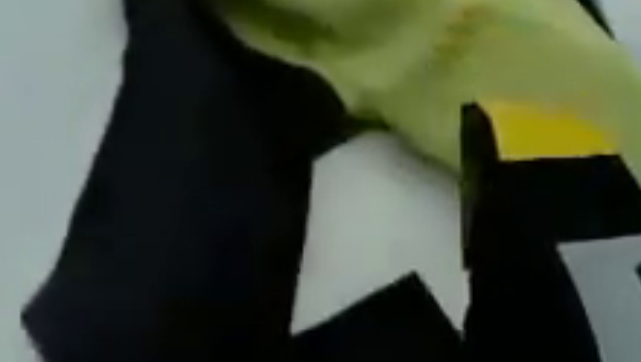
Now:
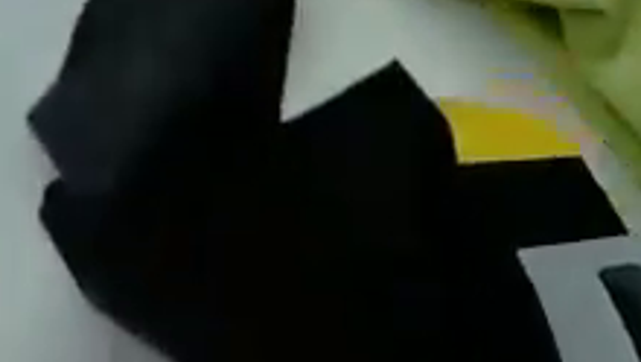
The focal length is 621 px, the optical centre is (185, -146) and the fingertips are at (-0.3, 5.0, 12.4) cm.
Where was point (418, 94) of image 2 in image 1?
[436, 312]
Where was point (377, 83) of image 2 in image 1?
[394, 296]
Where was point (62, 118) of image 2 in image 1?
[59, 318]
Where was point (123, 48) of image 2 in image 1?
[126, 239]
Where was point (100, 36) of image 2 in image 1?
[101, 223]
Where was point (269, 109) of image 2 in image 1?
[279, 324]
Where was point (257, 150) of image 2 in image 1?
out of view
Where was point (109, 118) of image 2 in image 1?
[110, 320]
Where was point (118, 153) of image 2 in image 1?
out of view
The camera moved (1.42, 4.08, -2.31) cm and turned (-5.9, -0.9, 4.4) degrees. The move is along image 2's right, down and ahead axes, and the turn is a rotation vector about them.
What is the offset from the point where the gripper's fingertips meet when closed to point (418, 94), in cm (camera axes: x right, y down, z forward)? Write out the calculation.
In image 1: (436, 312)
Lens distortion: too large to triangulate
Estimated depth: about 17.6 cm
Right of the camera: about 7.4 cm
Down from the camera: about 7.6 cm
From the fingertips = (right, down, depth) - fingertips = (7.4, 7.6, 17.6) - (-0.3, 5.0, 12.4) = (7.7, 2.6, 5.2) cm
If I closed now, would that point be between the fingertips? no
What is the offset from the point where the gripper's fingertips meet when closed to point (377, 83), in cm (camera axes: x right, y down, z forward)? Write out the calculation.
In image 1: (394, 296)
Lens distortion: too large to triangulate
Estimated depth: about 18.3 cm
Right of the camera: about 6.2 cm
Down from the camera: about 7.3 cm
From the fingertips = (right, down, depth) - fingertips = (6.2, 7.3, 18.3) - (-0.3, 5.0, 12.4) = (6.5, 2.3, 5.9) cm
If I closed now, would that point be between the fingertips? no
